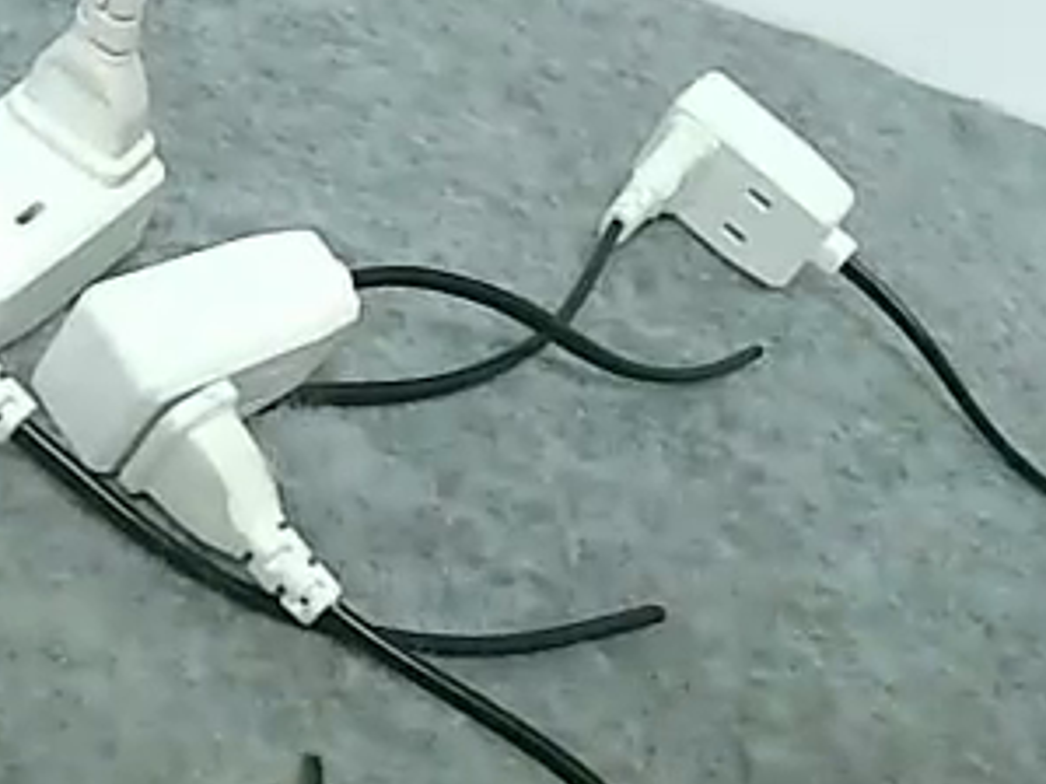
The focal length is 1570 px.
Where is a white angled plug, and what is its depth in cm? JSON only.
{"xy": [187, 348], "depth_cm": 24.1}
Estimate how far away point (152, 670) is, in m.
0.240
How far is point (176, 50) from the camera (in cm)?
34.3
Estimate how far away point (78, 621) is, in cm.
23.9
